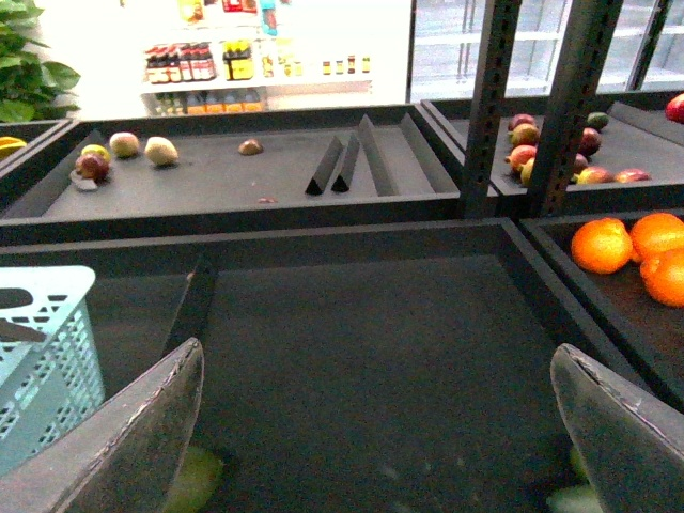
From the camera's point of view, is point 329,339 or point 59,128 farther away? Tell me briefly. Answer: Probably point 59,128.
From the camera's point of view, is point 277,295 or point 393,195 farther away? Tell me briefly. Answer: Probably point 393,195.
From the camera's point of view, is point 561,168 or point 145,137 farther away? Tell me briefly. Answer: Probably point 145,137.
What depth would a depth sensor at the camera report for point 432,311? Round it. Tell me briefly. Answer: I'd estimate 0.72m.
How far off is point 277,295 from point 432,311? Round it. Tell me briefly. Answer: About 0.27m apart.
